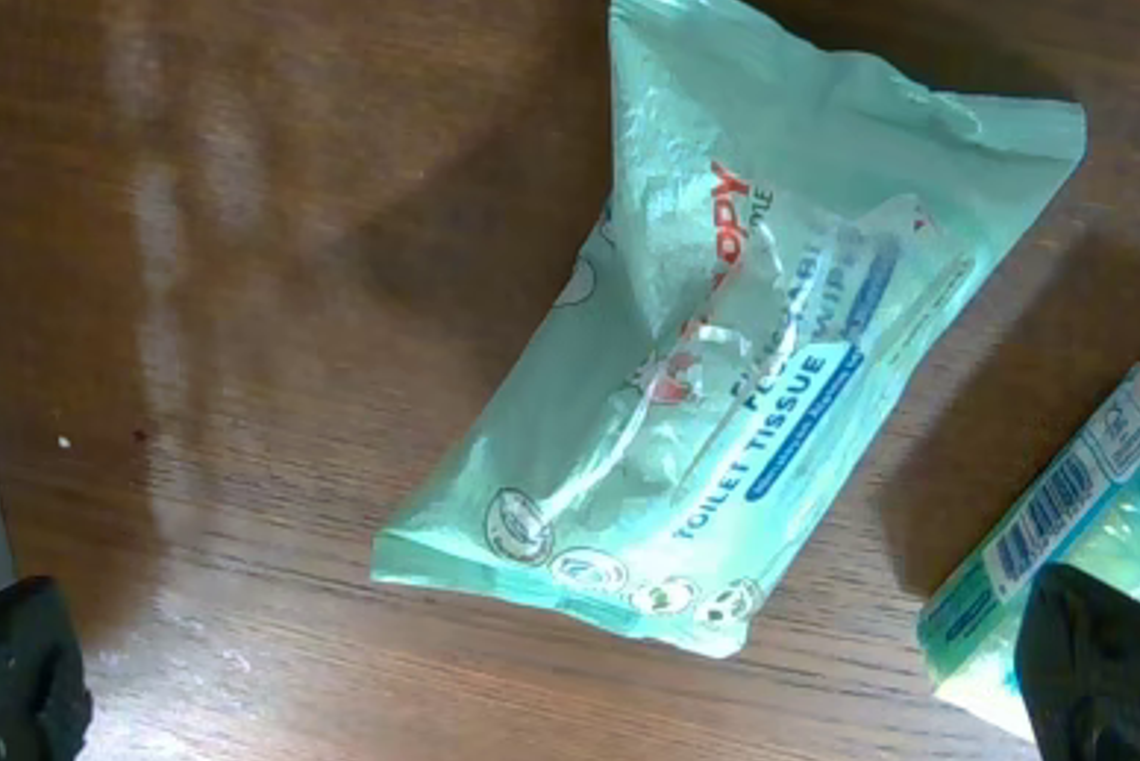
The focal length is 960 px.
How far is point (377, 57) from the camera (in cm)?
18.2
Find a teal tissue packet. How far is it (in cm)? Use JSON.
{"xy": [830, 192], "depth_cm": 14.5}
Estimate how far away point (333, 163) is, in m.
0.193
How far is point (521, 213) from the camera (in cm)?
19.1
